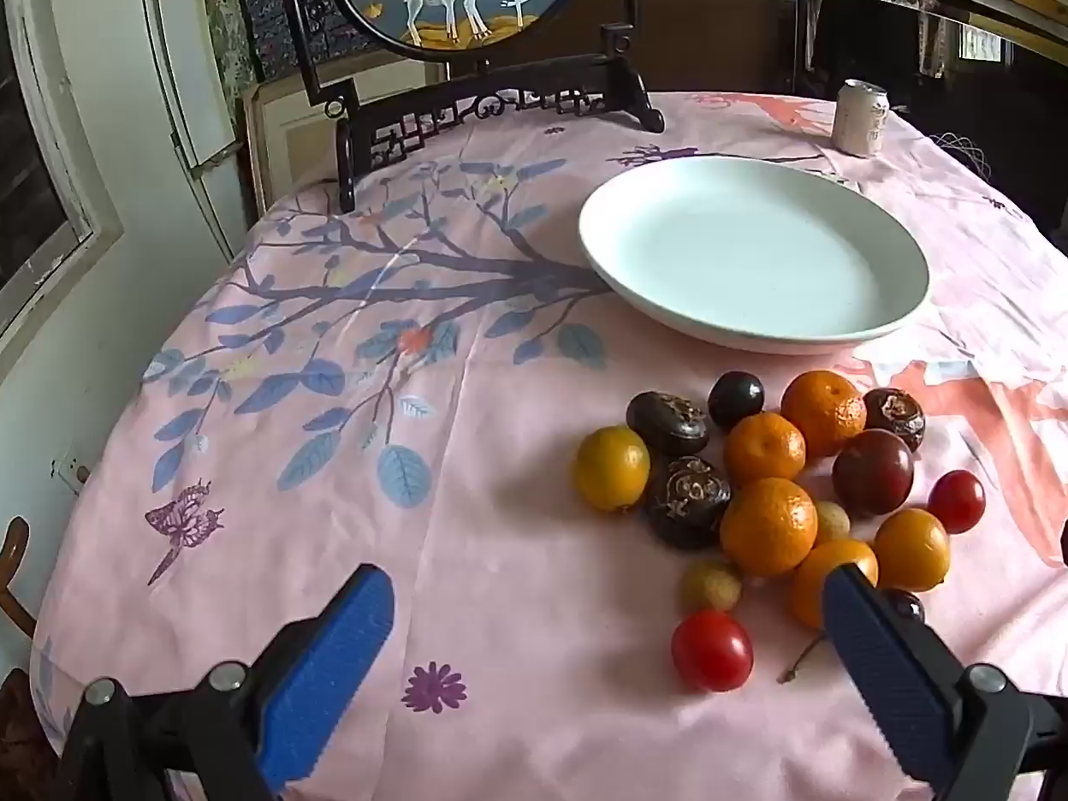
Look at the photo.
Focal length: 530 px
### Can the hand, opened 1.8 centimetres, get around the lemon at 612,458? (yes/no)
no

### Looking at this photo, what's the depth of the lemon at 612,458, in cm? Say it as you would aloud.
twenty-two centimetres

